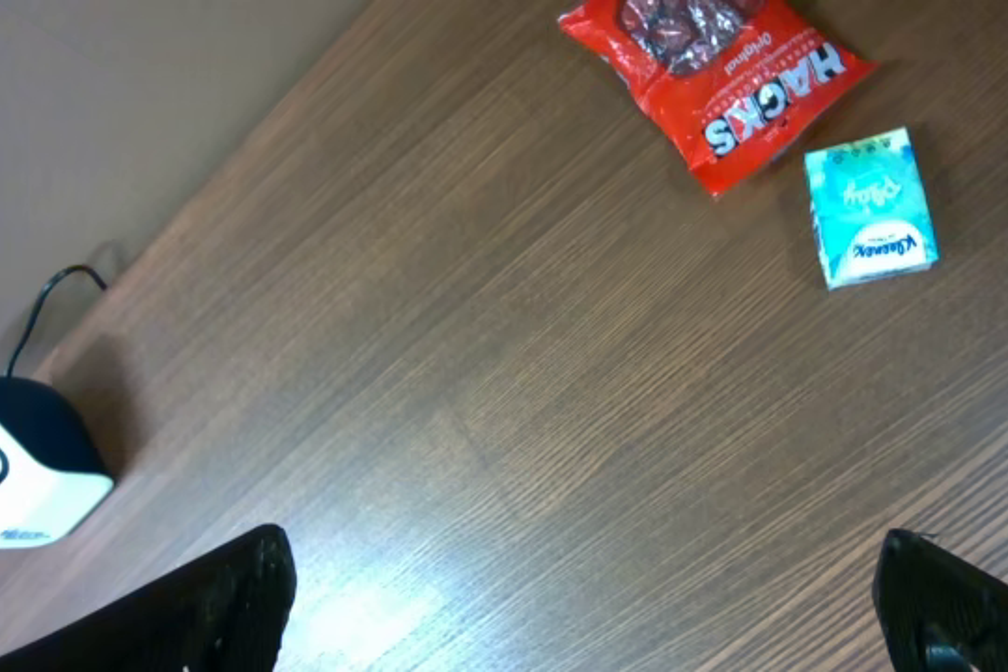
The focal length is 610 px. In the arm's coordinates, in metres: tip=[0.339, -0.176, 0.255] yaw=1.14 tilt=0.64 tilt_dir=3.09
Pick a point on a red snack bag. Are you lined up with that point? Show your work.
Red snack bag: at (732, 71)
Going straight down, the gripper lands at: (707, 465)
Error right in the picture ~ 0.024 m
Error up in the picture ~ 0.223 m
Picture right, in the arm's axes = (cos(yaw), sin(yaw)) = (cos(1.14), sin(1.14)) = (0.418, 0.909)
Picture up, in the arm's axes = (-sin(yaw), cos(yaw)) = (-0.909, 0.418)
Move = error right * picture right + error up * picture up = 0.024 * (0.418, 0.909) + 0.223 * (-0.909, 0.418) = (-0.193, 0.115) m
New position = tip + move = (0.339, -0.176) + (-0.193, 0.115) = (0.146, -0.061) m
Length of the move = sqrt((-0.193)**2 + 0.115**2) = 0.225 m
Lined up (within 0.02 m)? 0.225 >= 0.02, so no
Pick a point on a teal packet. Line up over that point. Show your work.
Teal packet: at (874, 226)
Going straight down, the gripper lands at: (707, 465)
Error right in the picture ~ 0.092 m
Error up in the picture ~ 0.125 m
Picture right, in the arm's axes = (cos(yaw), sin(yaw)) = (cos(1.14), sin(1.14)) = (0.418, 0.909)
Picture up, in the arm's axes = (-sin(yaw), cos(yaw)) = (-0.909, 0.418)
Move = error right * picture right + error up * picture up = 0.092 * (0.418, 0.909) + 0.125 * (-0.909, 0.418) = (-0.075, 0.136) m
New position = tip + move = (0.339, -0.176) + (-0.075, 0.136) = (0.264, -0.040) m
Length of the move = sqrt((-0.075)**2 + 0.136**2) = 0.155 m
Lined up before the move (within 0.02 m)? 0.155 >= 0.02, so no
